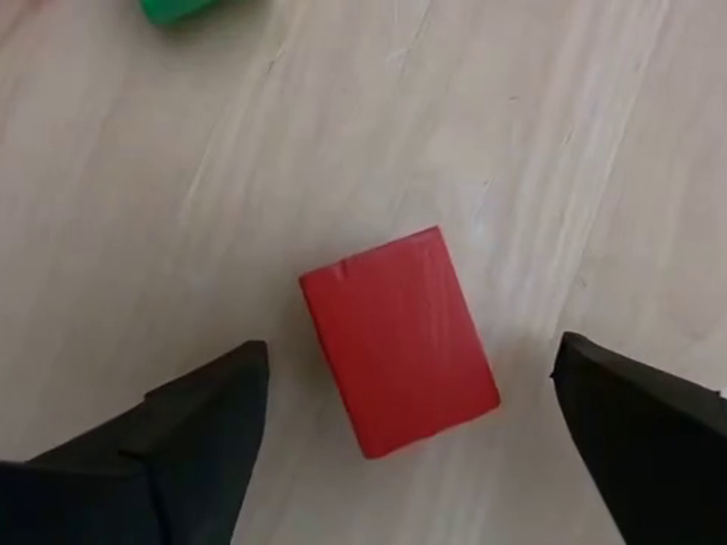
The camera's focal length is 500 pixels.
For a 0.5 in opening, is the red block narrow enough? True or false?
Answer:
false
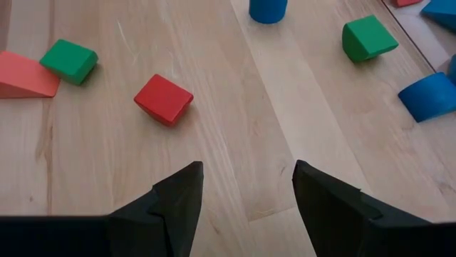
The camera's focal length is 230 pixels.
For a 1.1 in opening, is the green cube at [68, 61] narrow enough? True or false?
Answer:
false
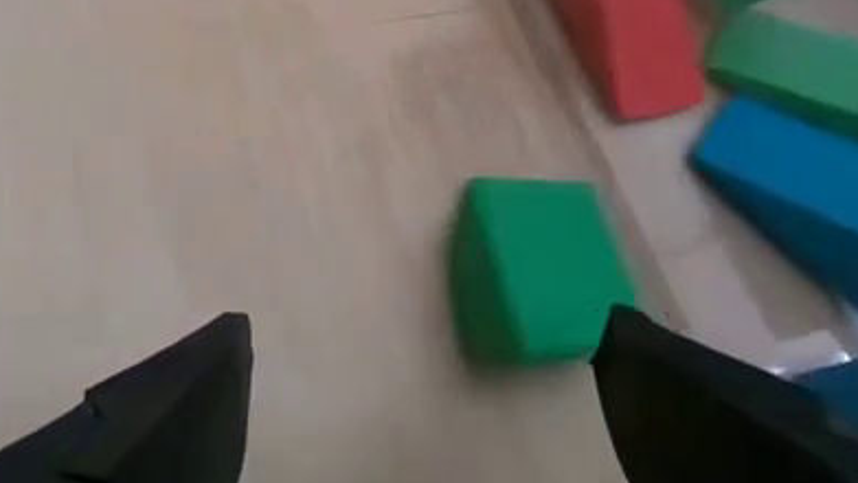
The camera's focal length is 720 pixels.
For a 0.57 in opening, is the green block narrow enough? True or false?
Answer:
false
